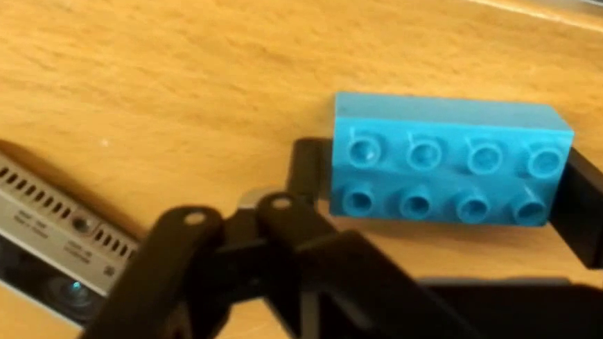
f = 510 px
- sensor-to-point (160, 237) distance: 0.107 metres
- sensor-to-blue block near (450, 169) distance: 0.142 metres
- sensor-to-point (596, 323) distance: 0.081 metres
- sensor-to-point (376, 54) distance: 0.151 metres
- sensor-to-point (457, 91) distance: 0.155 metres
- sensor-to-point (470, 242) distance: 0.187 metres
